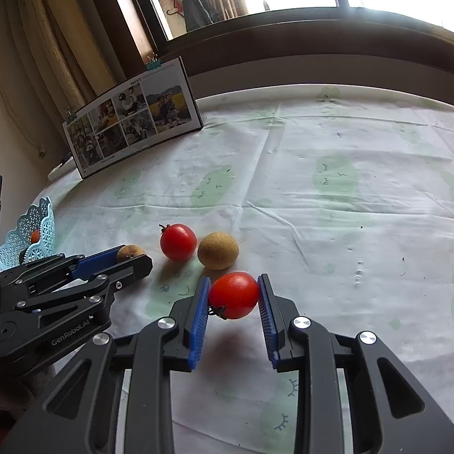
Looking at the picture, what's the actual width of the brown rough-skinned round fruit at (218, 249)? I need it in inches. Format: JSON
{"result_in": 1}
